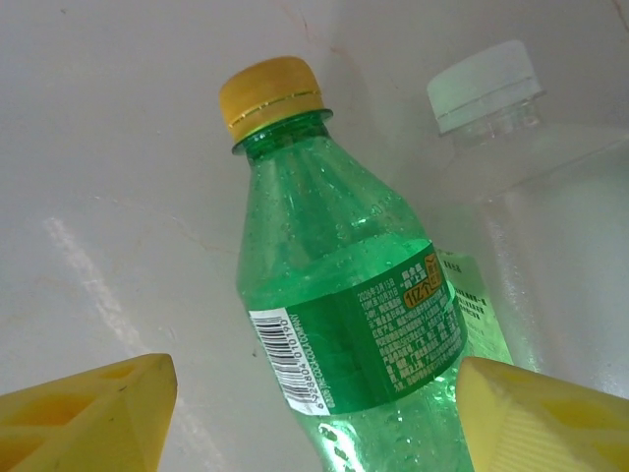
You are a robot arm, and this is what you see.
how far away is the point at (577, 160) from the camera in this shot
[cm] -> 10.6 centimetres.
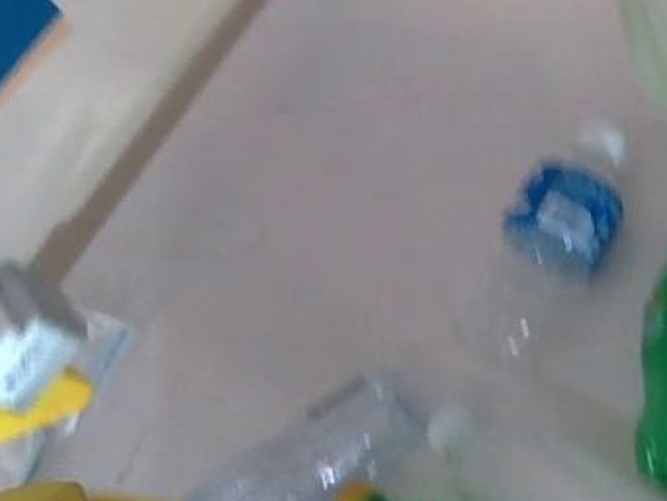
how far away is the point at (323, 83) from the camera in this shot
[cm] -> 69.3 centimetres.
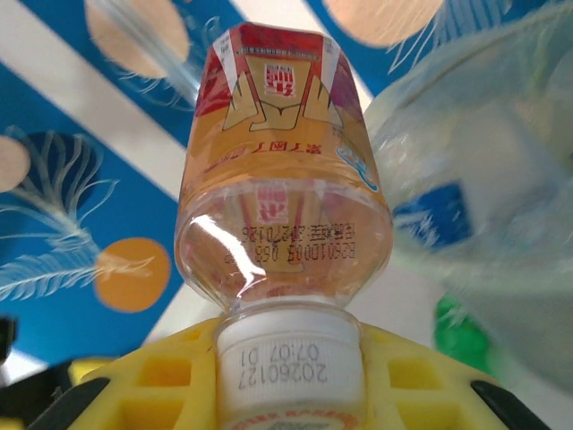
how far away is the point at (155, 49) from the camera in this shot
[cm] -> 77.0 centimetres.
